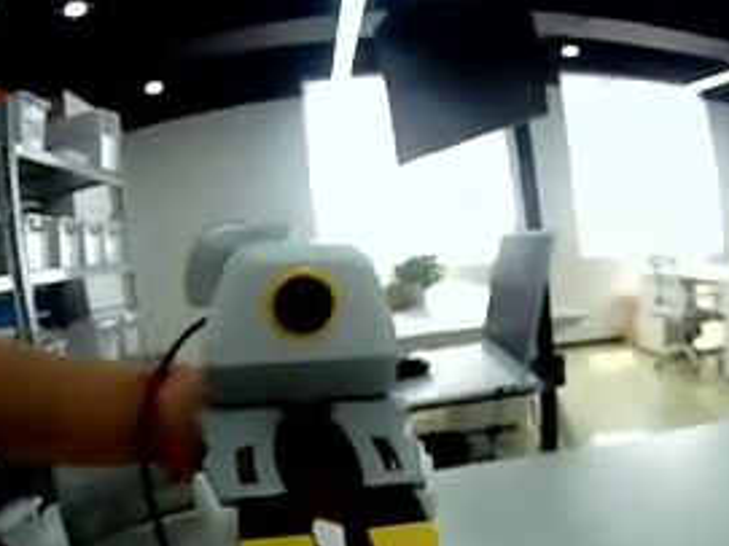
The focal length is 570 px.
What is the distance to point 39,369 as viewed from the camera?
1.048ft

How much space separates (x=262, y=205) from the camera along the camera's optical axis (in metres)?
4.61

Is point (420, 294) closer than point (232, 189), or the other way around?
point (420, 294)

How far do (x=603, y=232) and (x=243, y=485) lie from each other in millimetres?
5085

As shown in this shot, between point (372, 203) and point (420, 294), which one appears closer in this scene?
point (420, 294)

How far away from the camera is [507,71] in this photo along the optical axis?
812mm

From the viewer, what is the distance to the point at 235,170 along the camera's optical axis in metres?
4.62

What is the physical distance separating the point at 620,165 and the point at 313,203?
2.72m

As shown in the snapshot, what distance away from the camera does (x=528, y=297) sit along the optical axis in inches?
37.92

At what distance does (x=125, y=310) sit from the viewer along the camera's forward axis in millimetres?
3322

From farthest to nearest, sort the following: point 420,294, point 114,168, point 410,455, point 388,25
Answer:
1. point 420,294
2. point 114,168
3. point 388,25
4. point 410,455

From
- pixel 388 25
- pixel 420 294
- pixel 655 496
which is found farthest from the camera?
pixel 420 294

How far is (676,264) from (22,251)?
439.8cm

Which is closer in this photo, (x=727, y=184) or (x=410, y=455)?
(x=410, y=455)

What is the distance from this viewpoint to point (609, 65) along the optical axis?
4.80 meters

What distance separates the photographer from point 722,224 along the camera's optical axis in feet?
15.64

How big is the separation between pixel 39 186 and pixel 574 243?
408.0 cm

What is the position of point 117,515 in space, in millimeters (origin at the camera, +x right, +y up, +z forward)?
(-732, -671, 1446)

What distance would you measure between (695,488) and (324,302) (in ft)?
2.27

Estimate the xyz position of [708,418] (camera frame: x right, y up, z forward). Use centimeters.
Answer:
(204.1, -73.8, 286.5)

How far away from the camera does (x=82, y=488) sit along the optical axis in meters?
1.35

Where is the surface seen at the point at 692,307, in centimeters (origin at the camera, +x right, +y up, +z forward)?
(251.9, -13.5, 391.7)

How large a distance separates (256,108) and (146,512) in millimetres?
3789
